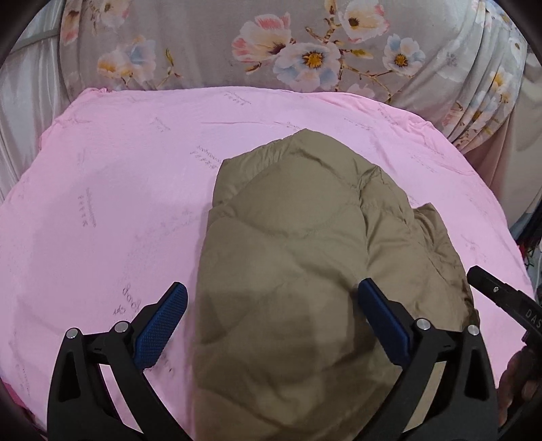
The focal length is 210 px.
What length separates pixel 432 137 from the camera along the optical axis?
1.781 feet

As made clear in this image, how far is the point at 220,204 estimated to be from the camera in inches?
6.91

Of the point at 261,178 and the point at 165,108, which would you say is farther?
the point at 165,108

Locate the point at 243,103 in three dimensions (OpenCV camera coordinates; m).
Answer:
(-0.072, -0.305, 0.486)

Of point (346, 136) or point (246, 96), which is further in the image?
point (246, 96)

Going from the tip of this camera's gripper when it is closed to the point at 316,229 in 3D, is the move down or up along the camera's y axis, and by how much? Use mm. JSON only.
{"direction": "up", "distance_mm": 29}

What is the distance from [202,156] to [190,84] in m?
0.433

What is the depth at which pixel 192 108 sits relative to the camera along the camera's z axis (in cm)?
46.3

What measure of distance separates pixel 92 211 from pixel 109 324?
0.180 meters

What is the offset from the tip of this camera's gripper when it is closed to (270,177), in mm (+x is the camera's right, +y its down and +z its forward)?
(0, -68, 37)

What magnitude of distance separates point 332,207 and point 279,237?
4.7 centimetres

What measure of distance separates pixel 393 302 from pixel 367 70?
0.725m

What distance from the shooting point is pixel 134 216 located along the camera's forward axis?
232 mm

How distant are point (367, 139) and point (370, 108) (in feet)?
0.771

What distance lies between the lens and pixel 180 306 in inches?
3.93

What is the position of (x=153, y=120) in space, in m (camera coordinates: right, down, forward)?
(-0.302, -0.254, 0.429)

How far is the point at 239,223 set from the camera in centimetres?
14.6

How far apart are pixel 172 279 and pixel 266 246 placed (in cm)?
12.1

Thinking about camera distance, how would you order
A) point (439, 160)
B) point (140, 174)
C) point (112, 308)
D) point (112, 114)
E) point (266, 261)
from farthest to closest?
point (439, 160), point (112, 114), point (140, 174), point (112, 308), point (266, 261)

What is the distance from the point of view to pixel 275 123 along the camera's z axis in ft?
1.442

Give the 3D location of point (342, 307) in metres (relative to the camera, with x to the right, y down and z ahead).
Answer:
(0.039, 0.048, 0.101)

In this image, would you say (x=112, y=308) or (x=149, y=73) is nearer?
(x=112, y=308)

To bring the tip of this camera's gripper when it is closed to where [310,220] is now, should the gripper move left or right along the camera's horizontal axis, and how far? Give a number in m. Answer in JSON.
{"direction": "right", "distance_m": 0.026}

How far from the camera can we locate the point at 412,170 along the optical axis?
1.284ft

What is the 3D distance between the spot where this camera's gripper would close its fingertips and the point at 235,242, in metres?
0.030

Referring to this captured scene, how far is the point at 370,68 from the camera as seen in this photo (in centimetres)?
49.3

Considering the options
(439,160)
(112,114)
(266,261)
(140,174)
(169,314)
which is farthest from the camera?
(439,160)
